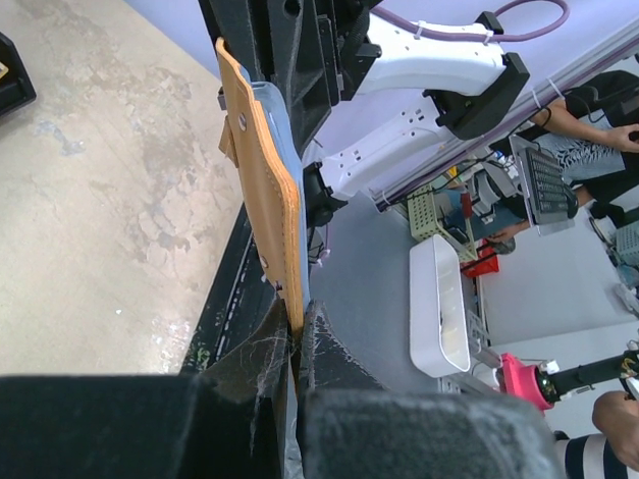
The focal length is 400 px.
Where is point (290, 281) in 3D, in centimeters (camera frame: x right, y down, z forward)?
(-0.8, 1.2, 11.1)

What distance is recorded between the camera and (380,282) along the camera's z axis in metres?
0.872

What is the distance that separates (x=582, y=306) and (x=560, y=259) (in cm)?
42.6

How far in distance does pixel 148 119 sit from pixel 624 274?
295.7 centimetres

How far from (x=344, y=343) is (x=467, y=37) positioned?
50.7 centimetres

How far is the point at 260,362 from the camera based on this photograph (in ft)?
0.283

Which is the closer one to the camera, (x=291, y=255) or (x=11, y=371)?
(x=291, y=255)

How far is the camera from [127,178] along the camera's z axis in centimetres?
55.9

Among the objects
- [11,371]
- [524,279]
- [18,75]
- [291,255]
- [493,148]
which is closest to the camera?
[291,255]

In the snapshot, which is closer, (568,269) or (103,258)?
(103,258)

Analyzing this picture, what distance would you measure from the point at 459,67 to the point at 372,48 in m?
0.122

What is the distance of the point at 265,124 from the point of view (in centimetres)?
11.5

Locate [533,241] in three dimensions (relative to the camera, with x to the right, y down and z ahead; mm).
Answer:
(1646, 13, 3011)

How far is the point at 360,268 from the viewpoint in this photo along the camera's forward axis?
2.768ft

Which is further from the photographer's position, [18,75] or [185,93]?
[185,93]

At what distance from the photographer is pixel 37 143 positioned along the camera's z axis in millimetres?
493

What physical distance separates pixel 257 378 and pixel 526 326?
2953mm

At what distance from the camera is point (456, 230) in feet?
3.385

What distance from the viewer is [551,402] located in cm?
97.2

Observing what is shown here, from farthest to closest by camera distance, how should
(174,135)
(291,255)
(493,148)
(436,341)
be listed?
(493,148)
(436,341)
(174,135)
(291,255)

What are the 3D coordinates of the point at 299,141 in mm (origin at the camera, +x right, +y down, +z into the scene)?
(-11, -53, 213)

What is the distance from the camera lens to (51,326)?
16.41 inches

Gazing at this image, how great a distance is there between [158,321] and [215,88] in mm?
494
